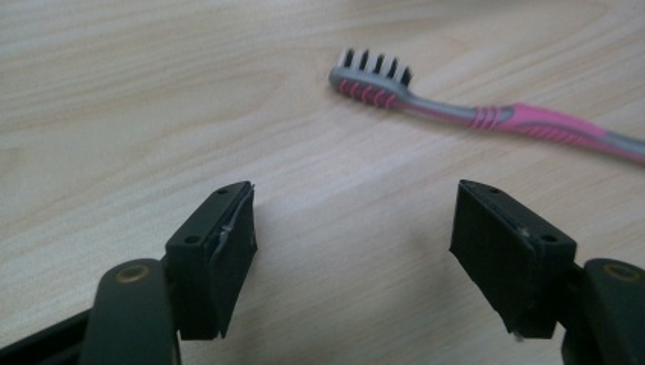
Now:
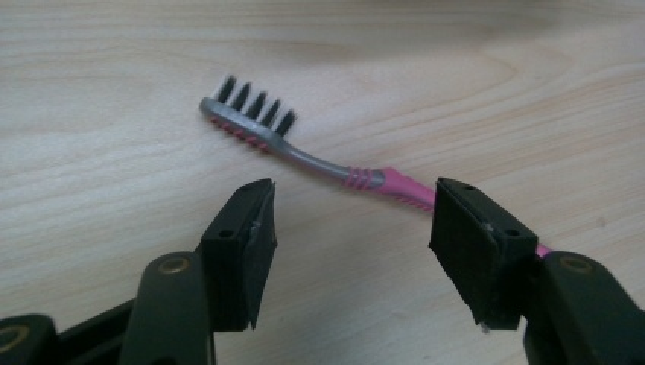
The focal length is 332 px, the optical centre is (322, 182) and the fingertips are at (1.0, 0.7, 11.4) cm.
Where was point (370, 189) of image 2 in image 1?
[499, 125]
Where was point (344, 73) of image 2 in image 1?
[440, 39]
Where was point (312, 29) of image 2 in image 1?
[404, 9]
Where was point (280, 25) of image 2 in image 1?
[376, 12]
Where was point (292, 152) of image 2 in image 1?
[418, 102]
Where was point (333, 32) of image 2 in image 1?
[422, 8]
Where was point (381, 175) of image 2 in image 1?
[510, 111]
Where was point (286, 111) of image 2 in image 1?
[405, 67]
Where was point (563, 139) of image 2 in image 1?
out of view
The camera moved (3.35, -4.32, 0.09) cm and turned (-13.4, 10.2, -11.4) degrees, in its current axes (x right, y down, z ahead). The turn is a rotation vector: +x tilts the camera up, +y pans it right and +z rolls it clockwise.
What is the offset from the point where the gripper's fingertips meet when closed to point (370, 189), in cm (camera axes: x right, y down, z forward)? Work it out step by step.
In image 1: (499, 125)
Lens distortion: small
Corrected for the turn = (499, 125) rotated by (13.4, -10.2, 11.4) degrees = (451, 79)
Disparity in y = 79 - 189 = -110 px
Pixels from centre = 79 - 182 = -103 px
Depth = (focal length × move down - pixels from centre × move ahead) / disparity = (332 × (-4.32) - (-103) × 0.09) / (-110) = (-1434.24 - (-9.27)) / (-110) = -1424.97 / (-110) = 13.0 cm
Right of the camera = (x - centre x) × depth / focal length = (370 - 322) × 13.0 / 332 = 1.9 cm
Down from the camera = (y - centre y) × depth / focal length = (189 - 182) × 13.0 / 332 = 0.3 cm
Offset = (right, down, depth) - fingertips = (1.9, 0.3, 13.0) - (1.0, 0.7, 11.4) = (0.9, -0.4, 1.6) cm
Would closing now pinch that exact spot? no
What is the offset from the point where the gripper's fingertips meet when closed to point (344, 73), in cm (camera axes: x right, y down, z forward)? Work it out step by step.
In image 1: (440, 39)
Lens distortion: small
Corrected for the turn = (440, 39) rotated by (13.4, -10.2, 11.4) degrees = (423, -29)
Disparity in y = -29 - 73 = -102 px
Pixels from centre = -29 - 182 = -211 px
Depth = (focal length × move down - pixels from centre × move ahead) / disparity = (332 × (-4.32) - (-211) × 0.09) / (-102) = (-1434.24 - (-18.99)) / (-102) = -1415.25 / (-102) = 13.9 cm
Right of the camera = (x - centre x) × depth / focal length = (344 - 322) × 13.9 / 332 = 0.9 cm
Down from the camera = (y - centre y) × depth / focal length = (73 - 182) × 13.9 / 332 = -4.6 cm
Offset = (right, down, depth) - fingertips = (0.9, -4.6, 13.9) - (1.0, 0.7, 11.4) = (-0.1, -5.3, 2.5) cm
Would closing now pinch that exact spot? no
